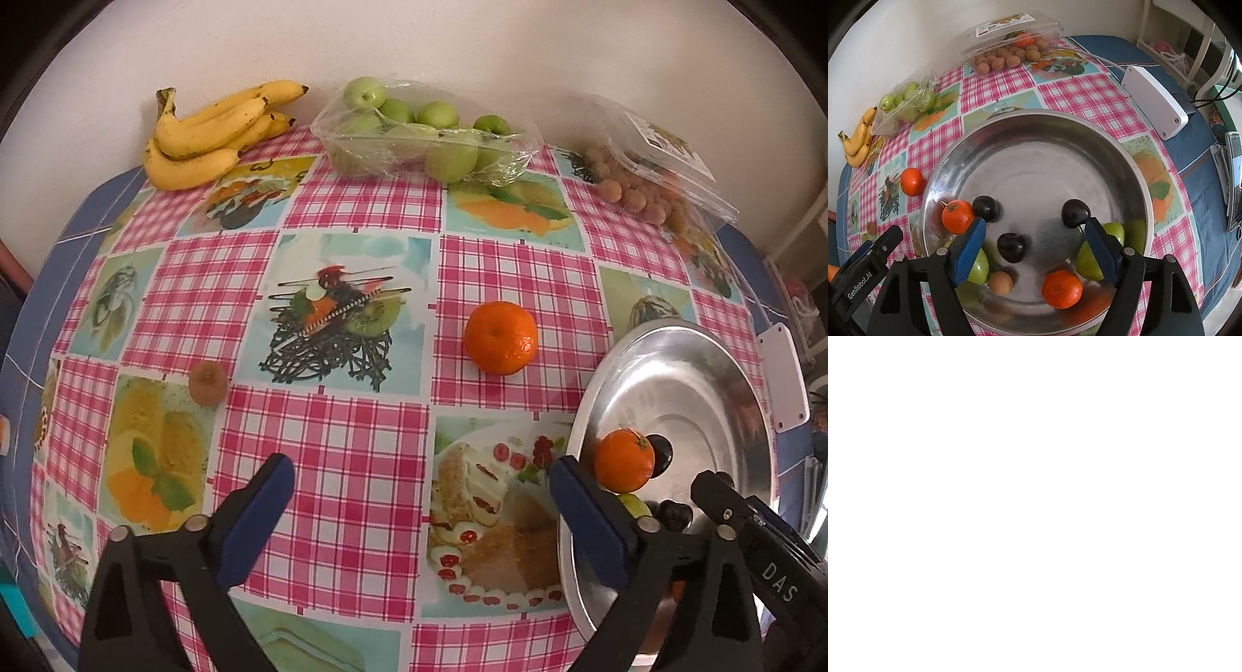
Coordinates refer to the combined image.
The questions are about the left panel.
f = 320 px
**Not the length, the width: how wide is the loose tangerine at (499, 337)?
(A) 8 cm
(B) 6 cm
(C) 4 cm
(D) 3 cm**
C

